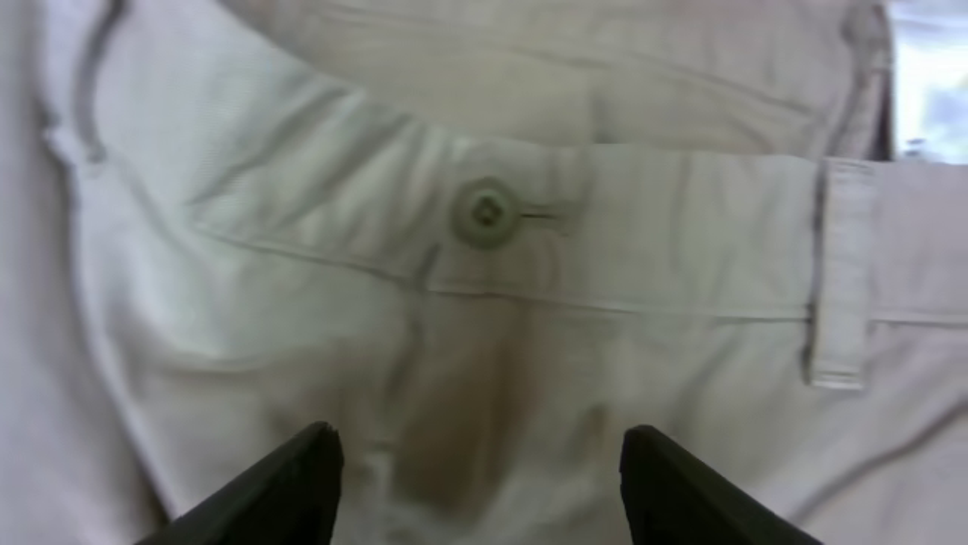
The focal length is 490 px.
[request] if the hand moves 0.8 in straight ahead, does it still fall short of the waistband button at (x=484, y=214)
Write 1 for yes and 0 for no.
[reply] 1
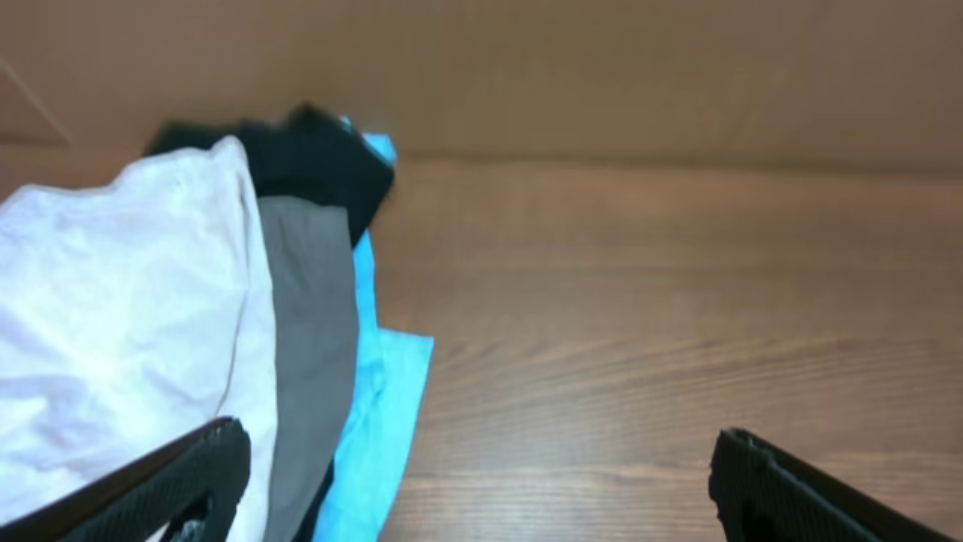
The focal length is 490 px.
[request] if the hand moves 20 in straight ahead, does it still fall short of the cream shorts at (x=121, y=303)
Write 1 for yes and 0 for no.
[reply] 0
